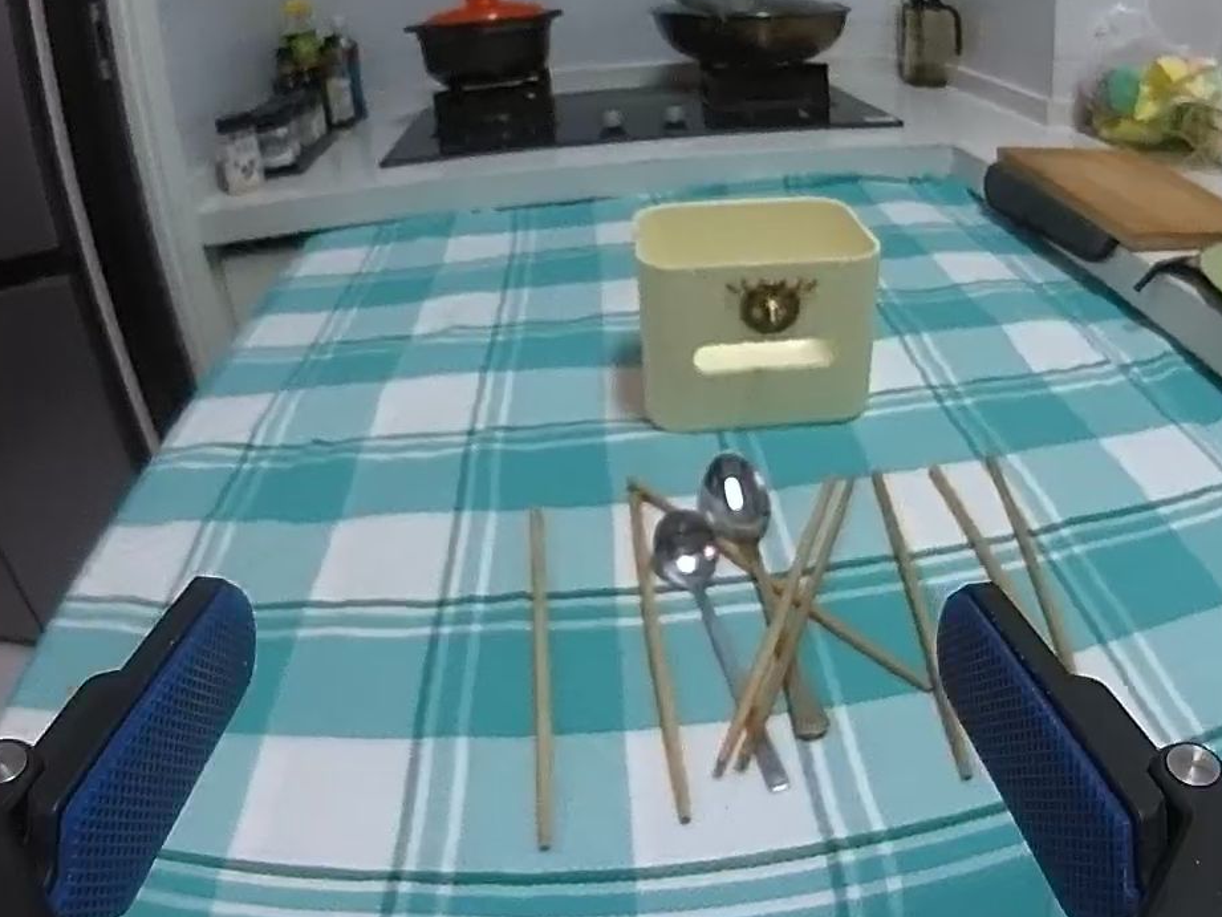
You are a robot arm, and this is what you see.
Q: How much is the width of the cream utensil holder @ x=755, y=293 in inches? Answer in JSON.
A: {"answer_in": 6.1}
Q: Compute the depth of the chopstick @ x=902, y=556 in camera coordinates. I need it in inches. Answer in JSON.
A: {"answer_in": 16.7}
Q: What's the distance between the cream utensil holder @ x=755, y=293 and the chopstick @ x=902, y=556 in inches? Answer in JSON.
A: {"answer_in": 7.3}
